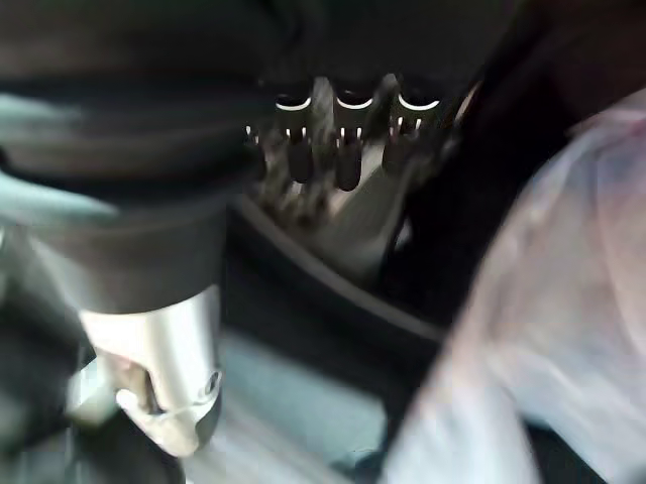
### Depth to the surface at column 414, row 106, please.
11.0 centimetres

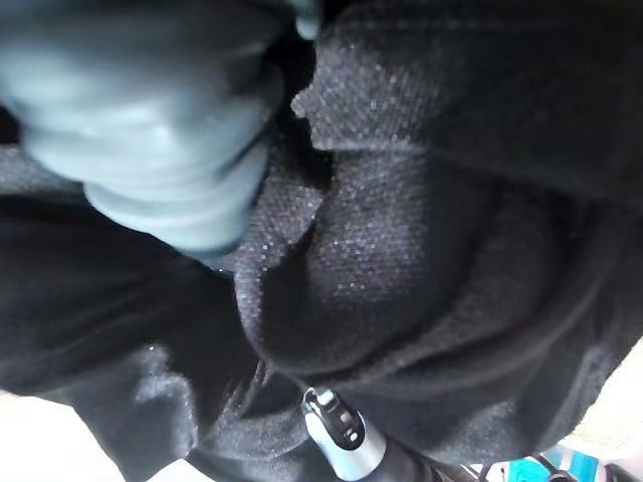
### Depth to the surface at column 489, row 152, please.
6.2 centimetres

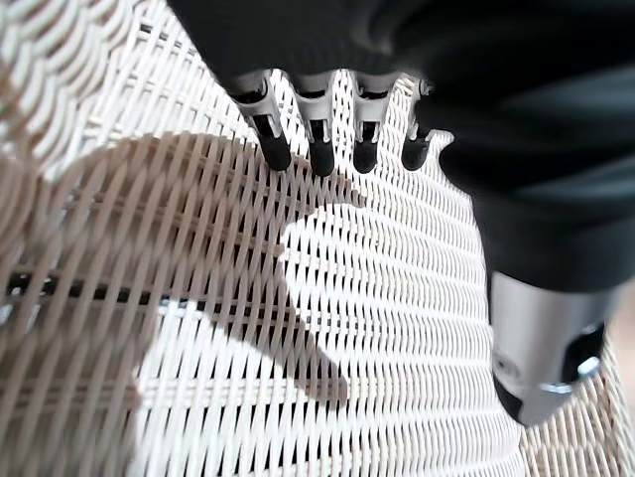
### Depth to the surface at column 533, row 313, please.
6.3 centimetres

